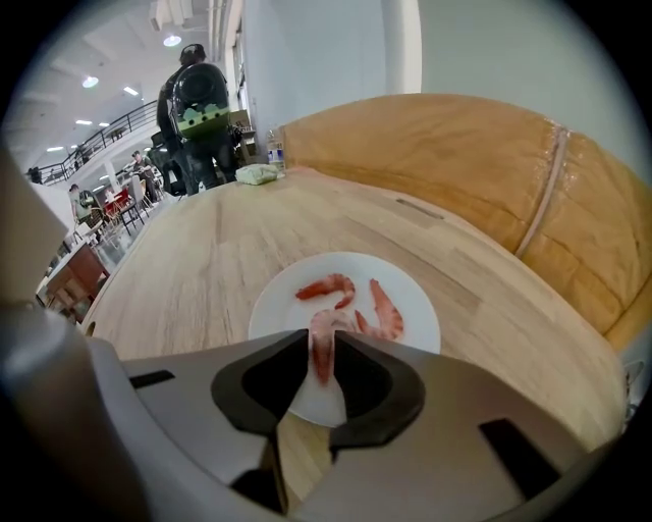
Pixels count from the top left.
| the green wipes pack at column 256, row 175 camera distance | 0.499 metres. |
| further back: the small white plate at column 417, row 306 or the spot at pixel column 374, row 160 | The spot at pixel column 374, row 160. |
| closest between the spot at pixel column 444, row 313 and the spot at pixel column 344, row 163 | The spot at pixel column 444, row 313. |
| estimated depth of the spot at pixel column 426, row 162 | 0.299 metres. |
